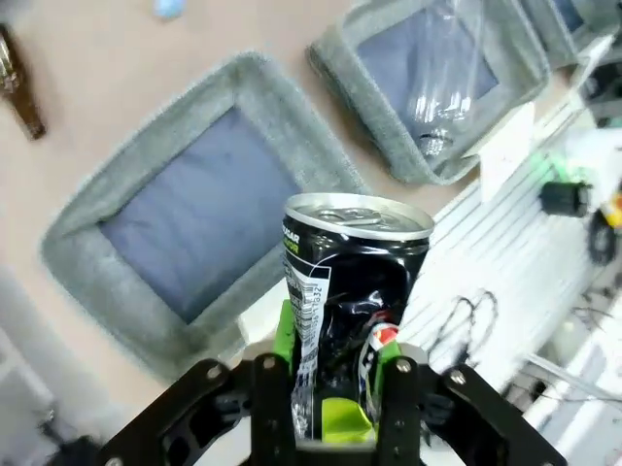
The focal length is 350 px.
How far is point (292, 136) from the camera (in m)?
0.375
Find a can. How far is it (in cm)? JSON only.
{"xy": [357, 248], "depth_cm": 10.6}
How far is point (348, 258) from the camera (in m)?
0.107
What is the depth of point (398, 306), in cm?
11.6
